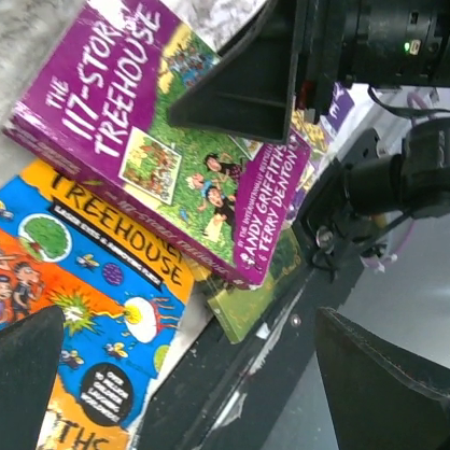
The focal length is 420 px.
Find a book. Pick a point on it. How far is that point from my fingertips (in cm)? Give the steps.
Where the fingertips would meet: pixel (187, 317), depth ≈ 14.9 cm
Book: pixel (214, 193), depth ≈ 29.4 cm
Ahead = object depth - fingertip depth = 29.4 - 14.9 = 14.5 cm
Right of the fingertips ≈ 1.2 cm
Down from the fingertips ≈ -6.8 cm
Straight-line distance = sqrt(ahead^2 + right^2 + down^2) = sqrt(14.5^2 + 1.2^2 + (-6.8)^2) = 16.1 cm
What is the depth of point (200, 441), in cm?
34.3
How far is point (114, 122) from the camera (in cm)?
25.0
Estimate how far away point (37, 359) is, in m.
0.126
